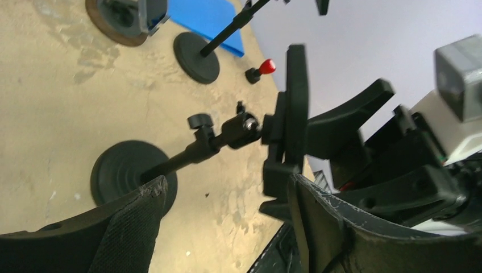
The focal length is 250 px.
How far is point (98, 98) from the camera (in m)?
0.317
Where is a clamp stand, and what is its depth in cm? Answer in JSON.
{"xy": [133, 162], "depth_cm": 31.5}
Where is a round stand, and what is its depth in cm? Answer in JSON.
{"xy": [199, 66], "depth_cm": 47.8}
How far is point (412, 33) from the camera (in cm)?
60.6
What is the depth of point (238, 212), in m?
0.455
